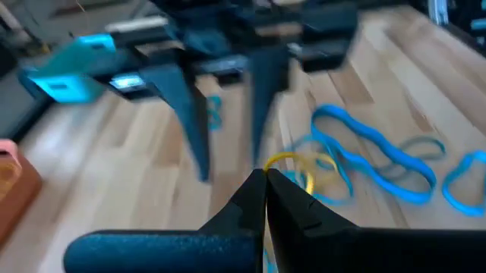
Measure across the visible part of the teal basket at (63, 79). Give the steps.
True size ≈ 15.6 cm
Opposite edges: (50, 96), (114, 45)
Size in pixels = √((114 - 50)² + (96 - 45)²) = 82 px
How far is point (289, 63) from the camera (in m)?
0.155
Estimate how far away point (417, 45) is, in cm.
41.5
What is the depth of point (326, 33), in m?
0.150
